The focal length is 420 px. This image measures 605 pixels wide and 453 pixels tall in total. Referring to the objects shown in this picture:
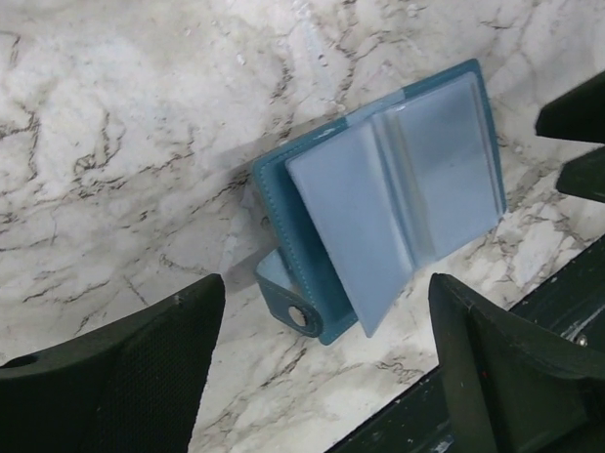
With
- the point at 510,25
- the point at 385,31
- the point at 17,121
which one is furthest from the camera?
the point at 510,25

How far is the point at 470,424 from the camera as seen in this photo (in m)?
0.098

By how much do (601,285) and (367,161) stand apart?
10.92 inches

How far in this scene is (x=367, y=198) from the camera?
8.41 inches

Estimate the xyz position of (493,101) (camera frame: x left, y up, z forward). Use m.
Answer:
(-0.120, 0.079, 0.255)

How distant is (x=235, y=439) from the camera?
0.745 feet

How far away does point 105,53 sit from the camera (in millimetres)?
171

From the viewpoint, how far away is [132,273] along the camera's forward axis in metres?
0.191

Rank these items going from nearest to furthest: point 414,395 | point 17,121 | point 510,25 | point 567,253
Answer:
point 17,121
point 510,25
point 414,395
point 567,253

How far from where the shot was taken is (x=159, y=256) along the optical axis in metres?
0.194

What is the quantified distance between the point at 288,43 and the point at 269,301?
0.121 m

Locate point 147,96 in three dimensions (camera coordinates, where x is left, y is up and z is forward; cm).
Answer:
(6.3, 5.3, 17.9)

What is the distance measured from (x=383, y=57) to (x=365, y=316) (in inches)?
5.27

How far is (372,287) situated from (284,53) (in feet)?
0.392

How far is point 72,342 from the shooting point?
3.59 inches

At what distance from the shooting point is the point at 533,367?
0.066 m

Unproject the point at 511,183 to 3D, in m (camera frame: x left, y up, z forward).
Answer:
(-0.143, 0.030, 0.276)

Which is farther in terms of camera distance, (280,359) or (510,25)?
(510,25)

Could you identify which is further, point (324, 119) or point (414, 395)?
point (414, 395)

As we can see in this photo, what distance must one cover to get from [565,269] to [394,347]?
0.561 ft

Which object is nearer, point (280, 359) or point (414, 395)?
point (280, 359)

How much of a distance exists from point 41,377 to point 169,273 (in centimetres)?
13.4

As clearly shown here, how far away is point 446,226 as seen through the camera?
0.241 m
